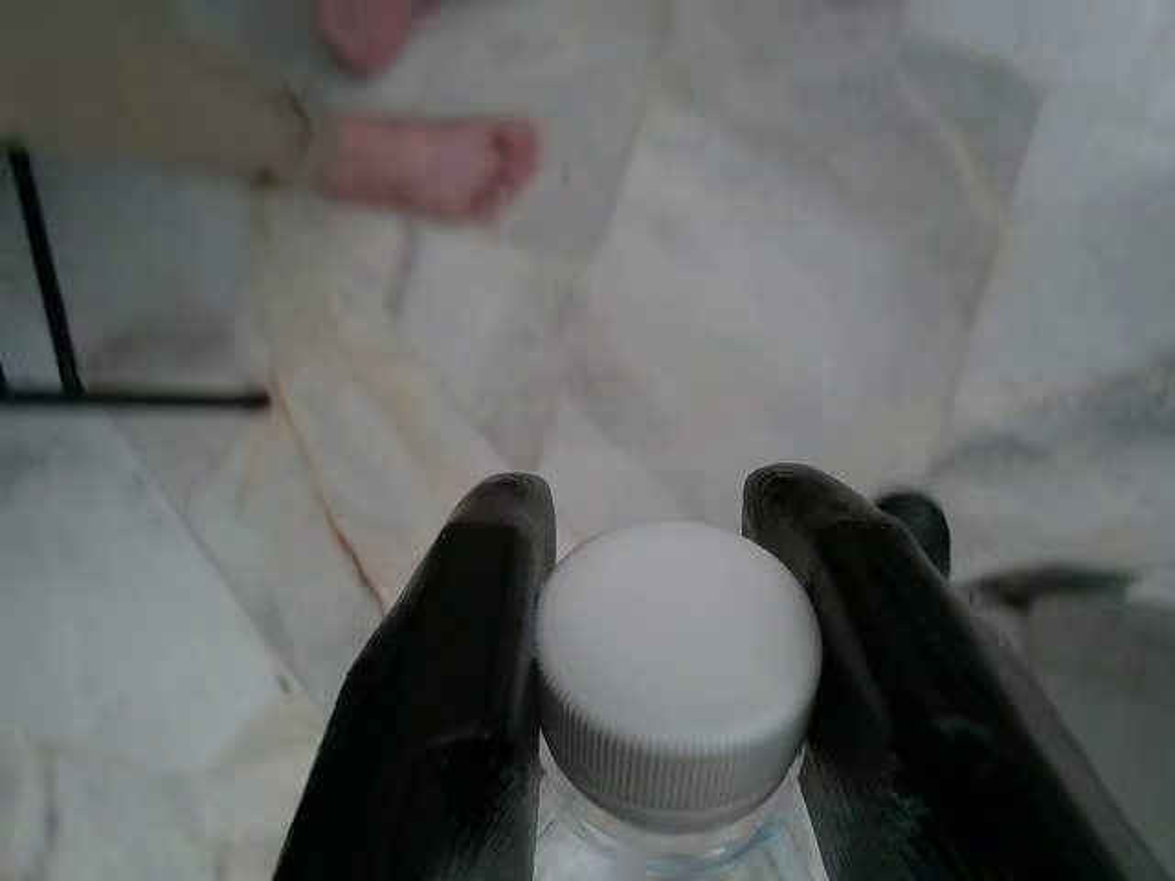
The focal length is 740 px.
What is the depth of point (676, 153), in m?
0.696
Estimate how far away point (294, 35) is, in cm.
84.8
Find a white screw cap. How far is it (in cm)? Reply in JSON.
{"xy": [674, 674], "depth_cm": 6.6}
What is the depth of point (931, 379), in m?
0.625
